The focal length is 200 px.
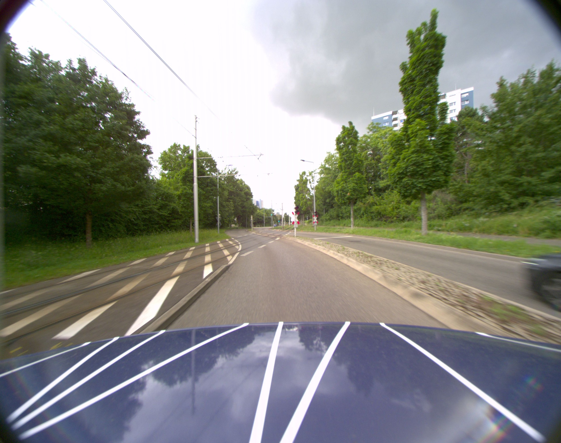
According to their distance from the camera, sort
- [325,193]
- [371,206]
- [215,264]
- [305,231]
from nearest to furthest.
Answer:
[215,264] → [371,206] → [305,231] → [325,193]

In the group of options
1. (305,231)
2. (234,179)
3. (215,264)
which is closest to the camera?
(215,264)

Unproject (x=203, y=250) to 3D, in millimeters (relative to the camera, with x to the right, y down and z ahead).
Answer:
(-5074, 1745, 12731)

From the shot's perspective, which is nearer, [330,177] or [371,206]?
[371,206]

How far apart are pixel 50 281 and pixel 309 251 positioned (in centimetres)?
963

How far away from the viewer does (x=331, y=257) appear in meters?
8.26

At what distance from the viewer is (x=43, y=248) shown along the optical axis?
12.1 m

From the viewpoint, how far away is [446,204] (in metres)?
17.5

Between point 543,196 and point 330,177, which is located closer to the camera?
point 543,196

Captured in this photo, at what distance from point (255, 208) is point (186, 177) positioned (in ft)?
173

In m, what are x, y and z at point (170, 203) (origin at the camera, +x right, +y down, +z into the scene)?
(-14.32, -2.60, 25.28)

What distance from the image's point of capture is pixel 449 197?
687 inches

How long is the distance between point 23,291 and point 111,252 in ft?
19.7

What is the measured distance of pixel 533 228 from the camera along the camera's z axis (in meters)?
9.74

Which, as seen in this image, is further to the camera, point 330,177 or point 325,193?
point 325,193

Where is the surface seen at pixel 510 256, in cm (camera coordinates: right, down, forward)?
(765, 110, 658)

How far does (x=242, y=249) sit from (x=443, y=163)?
1256 cm

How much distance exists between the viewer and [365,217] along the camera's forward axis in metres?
26.1

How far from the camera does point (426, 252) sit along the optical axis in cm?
914

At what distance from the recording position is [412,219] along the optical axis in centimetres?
2123

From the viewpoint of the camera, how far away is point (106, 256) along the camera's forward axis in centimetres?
1010

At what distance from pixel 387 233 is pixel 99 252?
18676 mm

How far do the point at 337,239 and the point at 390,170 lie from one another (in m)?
6.58
